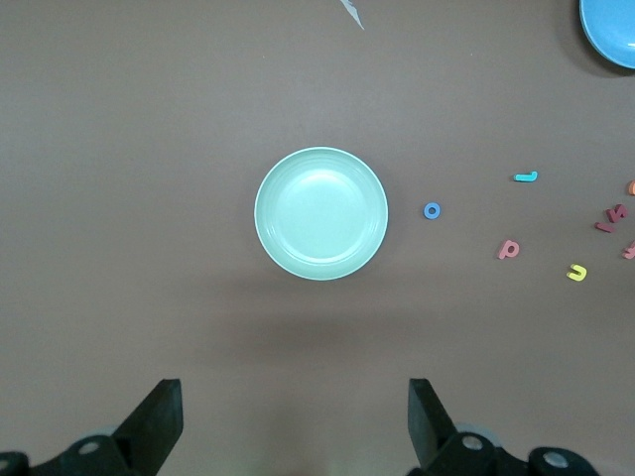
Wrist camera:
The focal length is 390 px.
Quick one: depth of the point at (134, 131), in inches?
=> About 22.5in
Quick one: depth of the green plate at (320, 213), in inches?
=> About 23.0in
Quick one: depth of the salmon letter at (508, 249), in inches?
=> About 23.6in
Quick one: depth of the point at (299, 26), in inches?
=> About 21.6in
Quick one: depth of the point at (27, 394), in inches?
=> About 25.0in
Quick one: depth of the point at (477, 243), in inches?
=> About 23.6in
